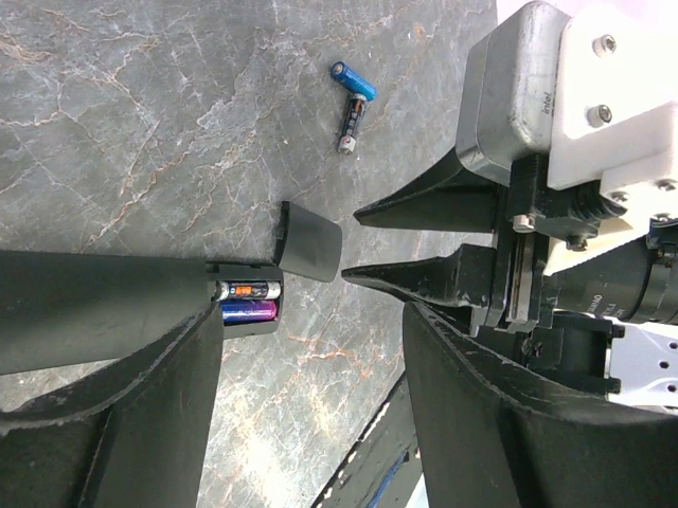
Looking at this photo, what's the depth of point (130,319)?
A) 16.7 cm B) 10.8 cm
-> A
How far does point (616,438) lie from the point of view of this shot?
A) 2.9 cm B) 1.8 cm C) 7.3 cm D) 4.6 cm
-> D
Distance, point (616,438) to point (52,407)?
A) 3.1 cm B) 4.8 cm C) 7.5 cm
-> C
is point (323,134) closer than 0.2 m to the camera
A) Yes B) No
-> B
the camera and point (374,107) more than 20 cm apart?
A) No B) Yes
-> B
